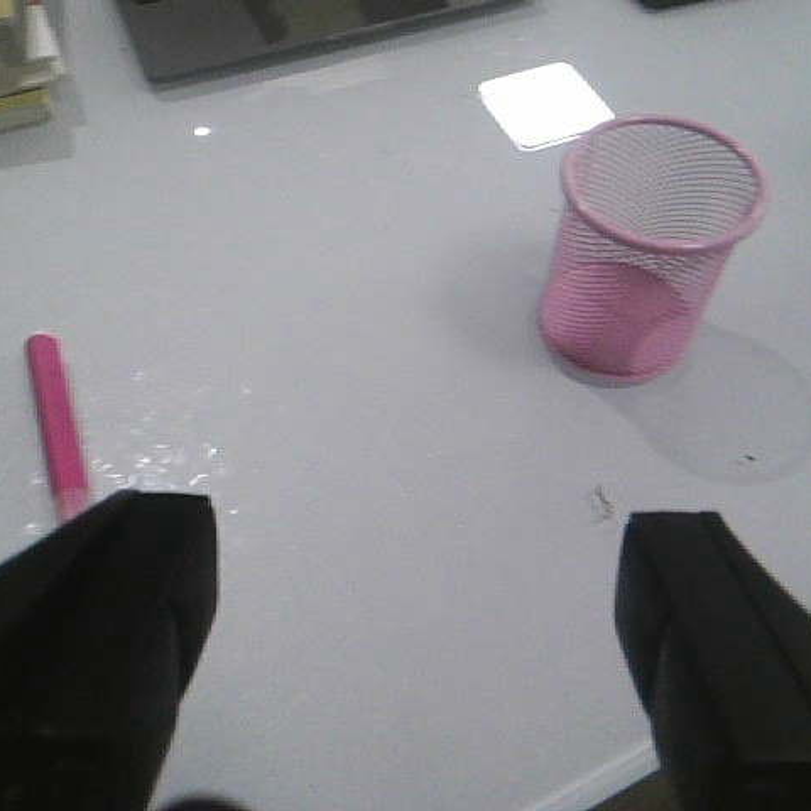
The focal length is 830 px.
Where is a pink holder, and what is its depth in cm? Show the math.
Position in the image: (666, 193)
Endpoints: (567, 358), (699, 124)
Size in the image = √((699 − 567)² + (358 − 124)²) = 269 px
Real size ≈ 12.3 cm
Depth = focal length × real size ÷ size in the image = 830 × 12.3 ÷ 269 = 38.0 cm
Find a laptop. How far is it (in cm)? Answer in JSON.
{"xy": [181, 38], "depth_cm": 56.9}
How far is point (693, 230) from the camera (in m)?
0.398
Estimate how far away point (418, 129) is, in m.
0.532
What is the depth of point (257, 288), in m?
0.448
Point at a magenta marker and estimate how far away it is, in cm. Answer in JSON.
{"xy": [65, 463], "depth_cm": 36.7}
